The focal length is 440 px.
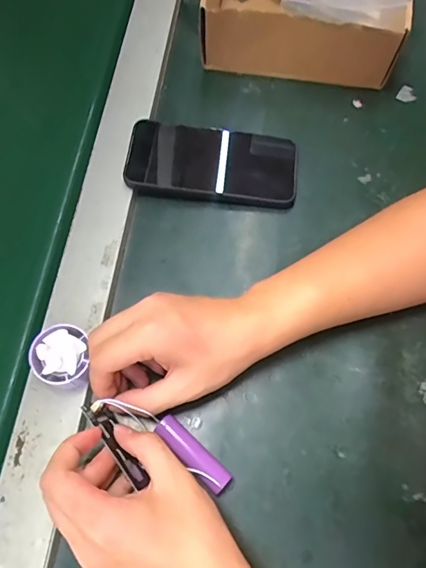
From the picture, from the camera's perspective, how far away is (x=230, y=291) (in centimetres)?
40.6

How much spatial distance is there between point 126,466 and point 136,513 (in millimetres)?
49

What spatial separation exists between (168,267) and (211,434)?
0.491 ft

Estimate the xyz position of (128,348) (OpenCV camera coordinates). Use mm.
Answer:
(-58, 44, 301)

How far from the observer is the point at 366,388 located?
0.359 m

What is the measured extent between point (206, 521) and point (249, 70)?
0.427 meters

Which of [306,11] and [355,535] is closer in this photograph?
[355,535]

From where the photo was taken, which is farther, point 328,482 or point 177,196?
point 177,196

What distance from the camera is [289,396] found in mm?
357

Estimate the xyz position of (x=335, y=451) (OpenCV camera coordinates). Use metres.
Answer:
(0.094, 0.129, 0.340)

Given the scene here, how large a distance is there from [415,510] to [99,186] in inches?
14.80

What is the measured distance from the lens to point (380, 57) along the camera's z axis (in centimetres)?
43.7

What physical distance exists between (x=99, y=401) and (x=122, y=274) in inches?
4.59

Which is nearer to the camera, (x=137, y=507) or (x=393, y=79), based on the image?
(x=137, y=507)

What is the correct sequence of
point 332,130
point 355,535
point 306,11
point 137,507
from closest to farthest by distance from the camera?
point 137,507 < point 355,535 < point 306,11 < point 332,130

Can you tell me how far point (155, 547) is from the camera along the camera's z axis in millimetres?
255

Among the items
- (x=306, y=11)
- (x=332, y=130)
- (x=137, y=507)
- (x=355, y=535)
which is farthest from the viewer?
(x=332, y=130)

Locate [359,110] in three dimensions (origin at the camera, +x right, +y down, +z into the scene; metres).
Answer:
(0.154, -0.182, 0.463)

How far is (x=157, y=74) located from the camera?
18.28 inches

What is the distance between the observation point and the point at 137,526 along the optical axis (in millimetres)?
257

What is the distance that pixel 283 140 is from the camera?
440mm

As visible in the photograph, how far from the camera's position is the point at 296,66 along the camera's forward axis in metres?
0.463

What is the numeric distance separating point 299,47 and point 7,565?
508 millimetres
